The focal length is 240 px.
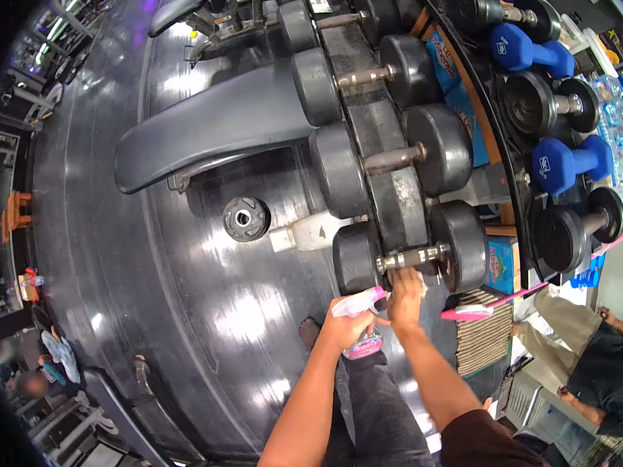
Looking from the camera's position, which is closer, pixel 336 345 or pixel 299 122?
pixel 336 345

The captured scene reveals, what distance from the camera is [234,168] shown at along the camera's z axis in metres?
1.08

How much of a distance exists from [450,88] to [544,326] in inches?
80.03

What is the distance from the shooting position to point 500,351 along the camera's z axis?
1.14 metres

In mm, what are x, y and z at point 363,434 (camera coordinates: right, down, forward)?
(118, 525, 454)

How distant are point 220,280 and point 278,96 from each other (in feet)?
2.85

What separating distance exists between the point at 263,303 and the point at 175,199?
2.310 feet

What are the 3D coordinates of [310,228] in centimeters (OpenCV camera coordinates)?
(-0.4, -1.5, 67.3)

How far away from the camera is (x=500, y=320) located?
43.66 inches

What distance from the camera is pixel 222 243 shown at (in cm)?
111.4

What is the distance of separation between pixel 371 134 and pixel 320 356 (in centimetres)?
48.6

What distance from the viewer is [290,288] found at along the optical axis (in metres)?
1.11

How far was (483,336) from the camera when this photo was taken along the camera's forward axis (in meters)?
1.10

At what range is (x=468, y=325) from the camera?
1113mm

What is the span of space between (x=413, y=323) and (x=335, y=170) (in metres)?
0.35

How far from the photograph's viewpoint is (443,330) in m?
1.10

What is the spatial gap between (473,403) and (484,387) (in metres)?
1.68

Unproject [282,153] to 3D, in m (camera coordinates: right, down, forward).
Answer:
(-0.138, -0.366, 1.062)

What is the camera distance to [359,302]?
36.9 centimetres
